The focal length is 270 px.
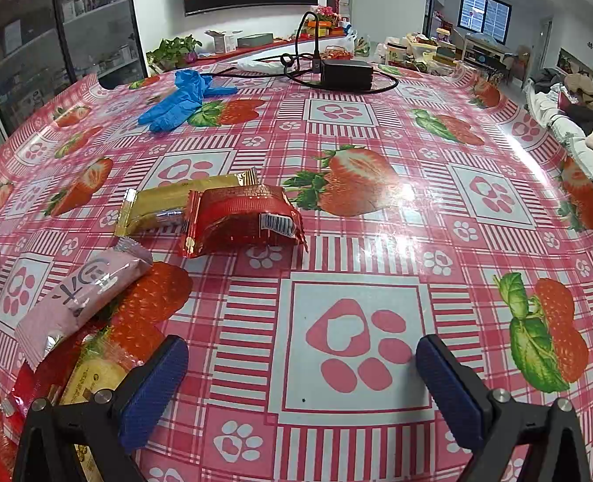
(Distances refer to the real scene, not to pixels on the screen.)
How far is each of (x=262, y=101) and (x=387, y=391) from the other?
12.01 inches

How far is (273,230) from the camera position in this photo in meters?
0.131

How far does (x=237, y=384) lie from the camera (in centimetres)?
9.9

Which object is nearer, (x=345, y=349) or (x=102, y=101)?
(x=345, y=349)

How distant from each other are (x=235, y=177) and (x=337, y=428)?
15.2cm

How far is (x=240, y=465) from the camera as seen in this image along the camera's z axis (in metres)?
0.076

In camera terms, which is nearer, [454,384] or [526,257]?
[454,384]

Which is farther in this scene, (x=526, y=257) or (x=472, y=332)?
(x=526, y=257)

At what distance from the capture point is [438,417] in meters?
0.085

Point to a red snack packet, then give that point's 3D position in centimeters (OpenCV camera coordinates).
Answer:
(242,221), at (-2.5, -0.9, 12.5)

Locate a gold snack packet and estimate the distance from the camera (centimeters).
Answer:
[167,206], 15.0 centimeters

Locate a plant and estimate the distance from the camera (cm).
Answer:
(176,47), 140.0 cm

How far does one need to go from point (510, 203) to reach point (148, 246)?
27.2cm

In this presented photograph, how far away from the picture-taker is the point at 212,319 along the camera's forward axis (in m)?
0.118

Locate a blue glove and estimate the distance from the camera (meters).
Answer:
[180, 100], 0.275 meters

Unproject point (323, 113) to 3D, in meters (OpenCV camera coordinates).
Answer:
(0.027, -0.133, 0.258)

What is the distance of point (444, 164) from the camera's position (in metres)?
0.202

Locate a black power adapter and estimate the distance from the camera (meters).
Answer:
(347, 74), 0.298 meters

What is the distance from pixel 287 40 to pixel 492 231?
2.755 metres

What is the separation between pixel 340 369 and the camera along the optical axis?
4.02 inches

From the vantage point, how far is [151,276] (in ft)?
0.439

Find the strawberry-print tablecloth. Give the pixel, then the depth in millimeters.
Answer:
(352, 243), 146 millimeters

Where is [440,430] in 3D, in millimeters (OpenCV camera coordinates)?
(61, 78, 81)
